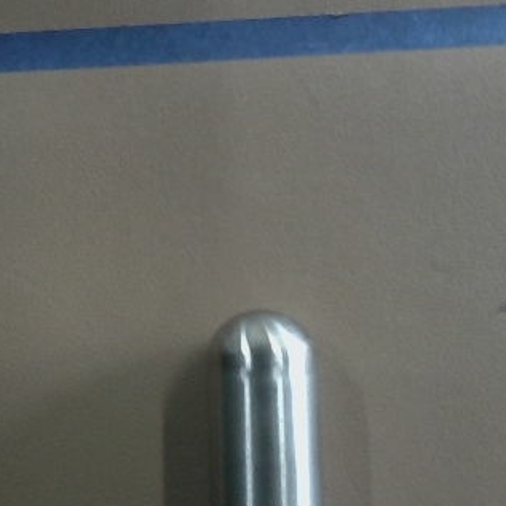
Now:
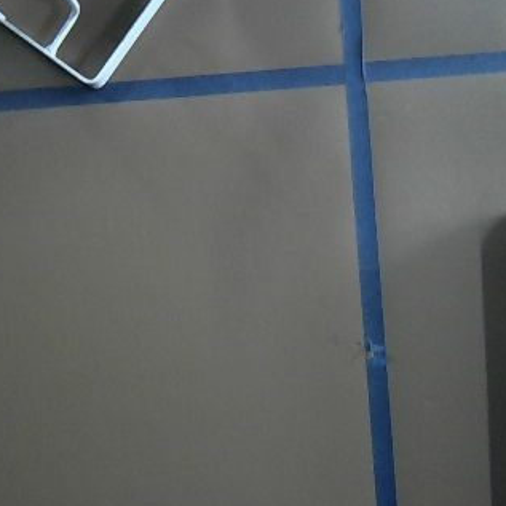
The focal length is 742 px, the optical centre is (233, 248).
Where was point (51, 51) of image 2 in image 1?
out of view
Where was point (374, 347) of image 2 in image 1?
out of view
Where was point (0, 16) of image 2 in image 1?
out of view
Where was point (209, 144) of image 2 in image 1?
out of view
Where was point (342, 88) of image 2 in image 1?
out of view
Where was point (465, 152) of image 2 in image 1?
[139, 215]
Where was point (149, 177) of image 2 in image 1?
out of view
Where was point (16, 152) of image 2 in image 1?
out of view
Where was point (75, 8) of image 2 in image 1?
out of view
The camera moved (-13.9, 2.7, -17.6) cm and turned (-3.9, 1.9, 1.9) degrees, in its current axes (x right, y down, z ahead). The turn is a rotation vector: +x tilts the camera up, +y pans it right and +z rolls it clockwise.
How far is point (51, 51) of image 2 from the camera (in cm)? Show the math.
Same point in image 1: out of view, so can't triangulate
Depth ~ 34.8 cm
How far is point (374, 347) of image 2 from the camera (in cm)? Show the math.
Same point in image 1: out of view, so can't triangulate
Depth ~ 35.5 cm
